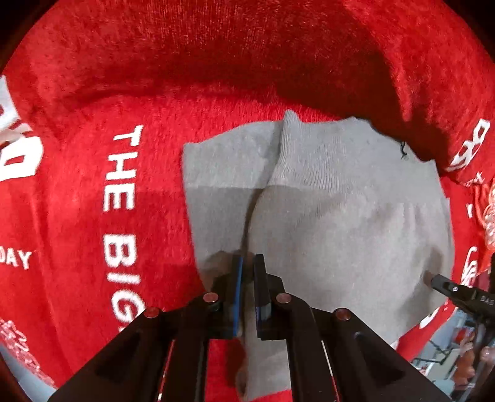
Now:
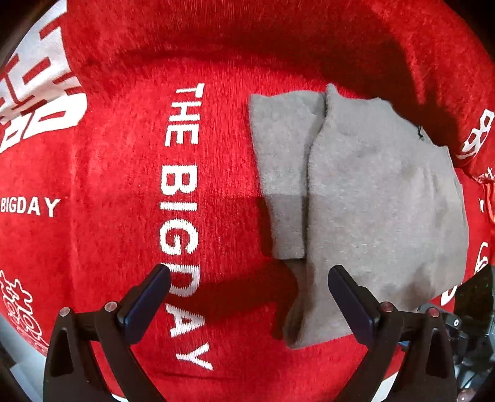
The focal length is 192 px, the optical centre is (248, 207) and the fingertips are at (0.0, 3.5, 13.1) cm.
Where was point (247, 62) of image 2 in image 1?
[188, 92]
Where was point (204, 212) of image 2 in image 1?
[146, 285]
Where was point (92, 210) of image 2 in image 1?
[56, 271]
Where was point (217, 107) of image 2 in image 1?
[153, 159]
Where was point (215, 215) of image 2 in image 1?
[156, 289]
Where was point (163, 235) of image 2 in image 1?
[115, 304]
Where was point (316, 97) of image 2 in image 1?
[272, 131]
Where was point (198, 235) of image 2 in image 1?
[144, 305]
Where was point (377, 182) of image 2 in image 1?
[339, 242]
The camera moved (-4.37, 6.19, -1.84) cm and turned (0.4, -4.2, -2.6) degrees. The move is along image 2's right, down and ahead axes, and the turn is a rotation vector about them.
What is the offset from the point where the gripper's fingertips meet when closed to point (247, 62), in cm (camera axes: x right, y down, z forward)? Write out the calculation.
In image 1: (188, 92)
Lens distortion: too large to triangulate
Depth ≈ 19.0 cm
Right of the camera ≈ -0.1 cm
Down from the camera ≈ -18.2 cm
From the fingertips = (right, down, depth) - fingertips = (-0.1, -18.2, 19.0) - (0.0, 3.5, 13.1) = (-0.1, -21.7, 5.9) cm
Is that point where the fingertips would close? no
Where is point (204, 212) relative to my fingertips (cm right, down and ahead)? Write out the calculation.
In image 1: (146, 285)
Lens distortion: too large to triangulate
Depth ≈ 16.7 cm
Right of the camera = (x - centre x) · depth / focal length = (204 - 248) · 16.7 / 192 = -3.8 cm
Down from the camera = (y - centre y) · depth / focal length = (212 - 207) · 16.7 / 192 = 0.4 cm
From the fingertips = (right, down, depth) - fingertips = (-3.8, 0.4, 16.7) - (0.0, 3.5, 13.1) = (-3.8, -3.1, 3.6) cm
Is that point where the fingertips would close? no
